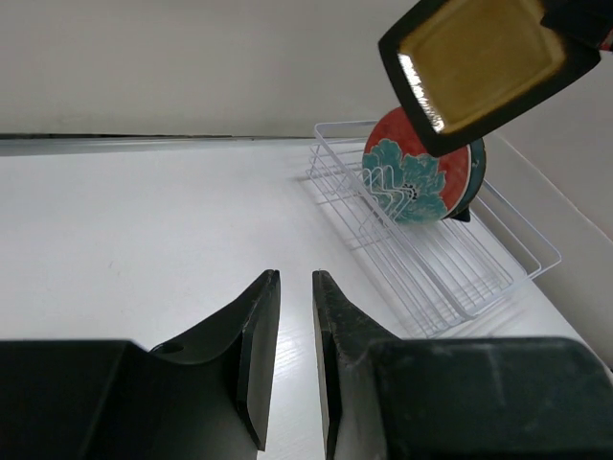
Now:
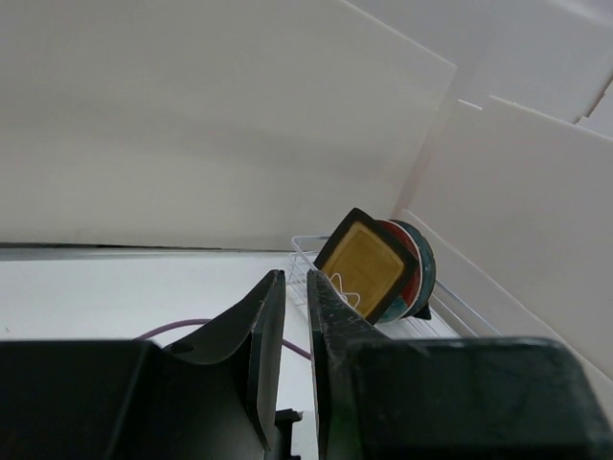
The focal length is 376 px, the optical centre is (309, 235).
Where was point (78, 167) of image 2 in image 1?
[38, 32]
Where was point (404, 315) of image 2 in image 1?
[442, 218]
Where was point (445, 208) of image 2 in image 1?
hidden
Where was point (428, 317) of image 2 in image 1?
[467, 219]
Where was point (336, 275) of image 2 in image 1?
[366, 170]
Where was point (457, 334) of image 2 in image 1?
[493, 235]
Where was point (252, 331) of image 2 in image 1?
on the gripper
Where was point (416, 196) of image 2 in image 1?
hidden
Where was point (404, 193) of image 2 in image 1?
hidden
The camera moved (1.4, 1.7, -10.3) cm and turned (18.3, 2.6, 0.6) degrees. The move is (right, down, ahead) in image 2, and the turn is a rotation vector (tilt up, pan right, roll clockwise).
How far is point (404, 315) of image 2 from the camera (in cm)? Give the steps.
Same point in image 1: (442, 218)
Lens distortion: small
With the camera's turn undone = (442, 218) rotated by (-18.3, -2.6, -0.6) degrees = (428, 339)
Disparity in x = 428 - 404 = 24 px
Pixels from centre = 428 - 309 = 119 px
Depth = (focal length * move right - pixels from centre * move ahead) / disparity = (376 * 1.4 - 119 * (-10.3)) / 24 = (526.4 - (-1225.7)) / 24 = 1752.1 / 24 = 73.0 cm
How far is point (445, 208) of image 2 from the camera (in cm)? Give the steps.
Same point in image 1: hidden, so can't triangulate
Depth by eye: about 101.0 cm
